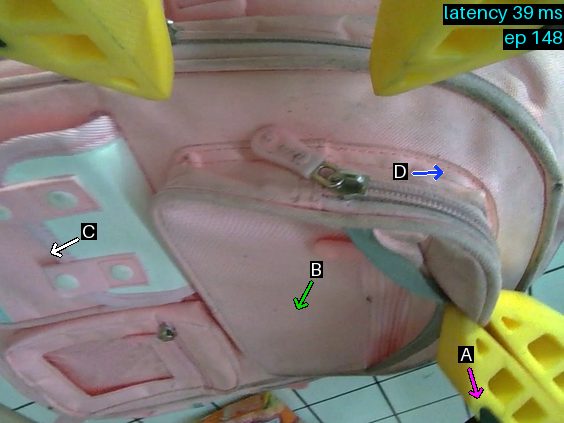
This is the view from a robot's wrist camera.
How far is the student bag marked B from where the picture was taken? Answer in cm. 21.6 cm
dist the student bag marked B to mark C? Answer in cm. 14.5 cm
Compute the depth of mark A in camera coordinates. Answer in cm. 13.4 cm
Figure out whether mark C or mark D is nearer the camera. mark D
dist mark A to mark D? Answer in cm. 8.8 cm
